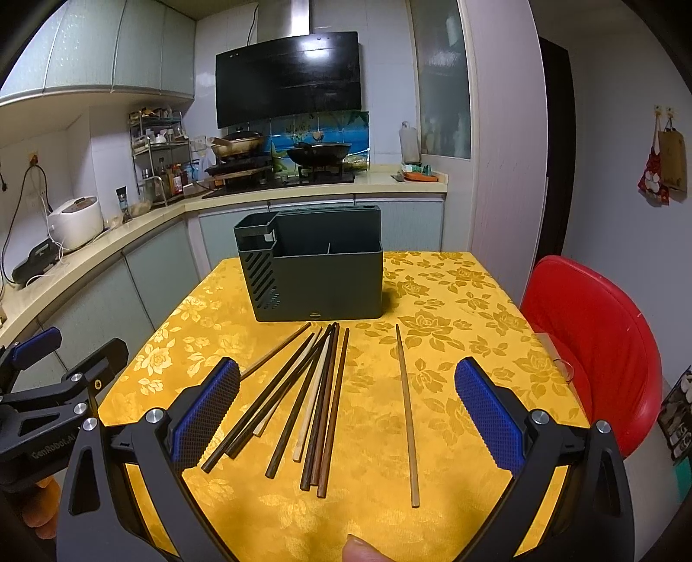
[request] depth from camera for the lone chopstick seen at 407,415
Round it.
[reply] The lone chopstick seen at 407,415 sits about 10 inches away.
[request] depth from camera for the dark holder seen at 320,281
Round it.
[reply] The dark holder seen at 320,281 sits about 15 inches away.
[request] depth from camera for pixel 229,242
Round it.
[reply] Pixel 229,242 sits about 45 inches away.
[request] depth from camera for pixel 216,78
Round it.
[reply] Pixel 216,78 sits about 42 inches away.
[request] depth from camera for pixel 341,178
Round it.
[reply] Pixel 341,178 sits about 46 inches away.
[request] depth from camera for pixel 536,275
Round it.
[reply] Pixel 536,275 sits about 27 inches away.
